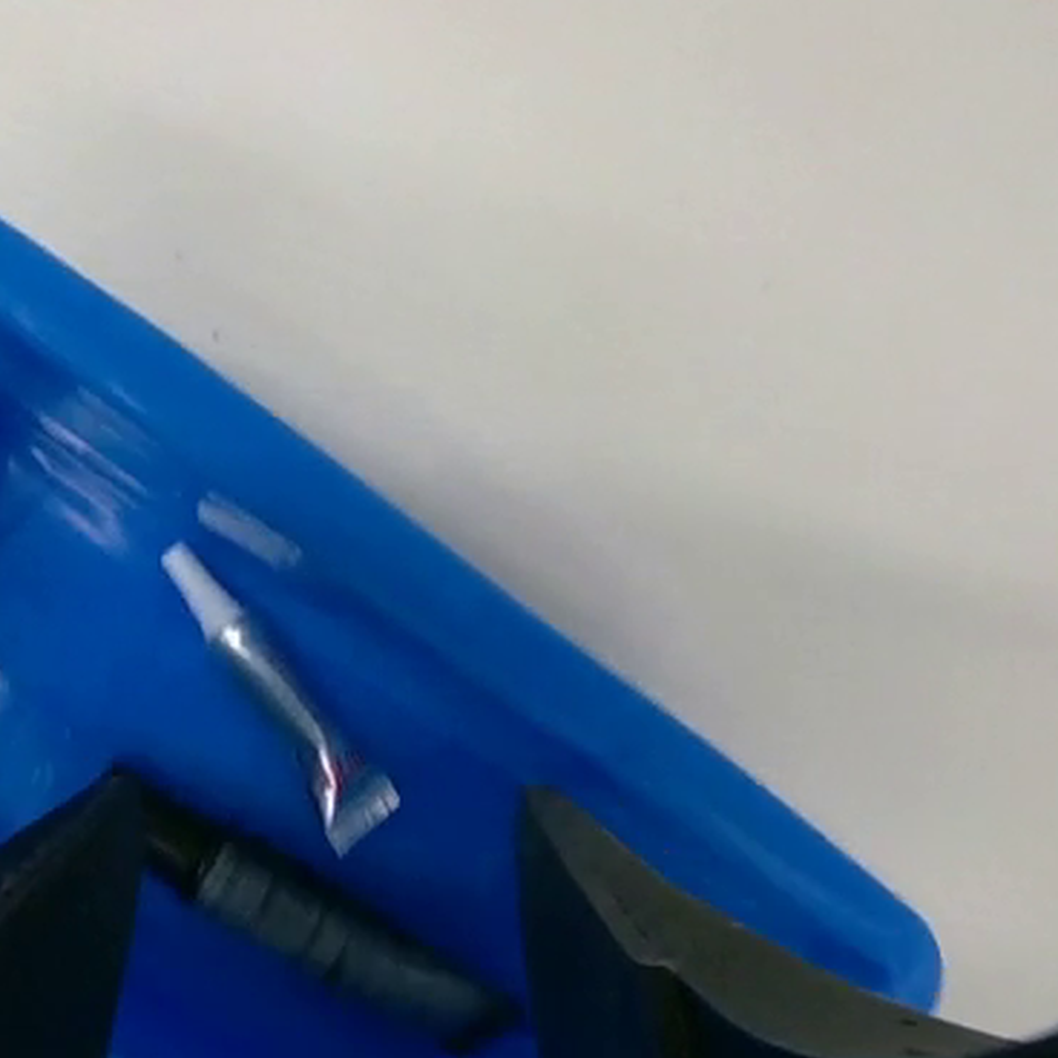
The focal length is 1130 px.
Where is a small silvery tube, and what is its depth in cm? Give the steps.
Position in the image: (352, 792)
Edge pixels: (222, 586), (370, 829)
Size in the image = sqrt((370 - 222)^2 + (829 - 586)^2) = 285 px
Physical size: about 5.8 cm
Depth = focal length * physical size / size in the image = 1130 * 5.8 / 285 = 23.0 cm
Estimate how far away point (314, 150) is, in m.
0.233
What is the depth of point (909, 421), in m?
0.264
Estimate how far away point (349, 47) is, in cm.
23.4
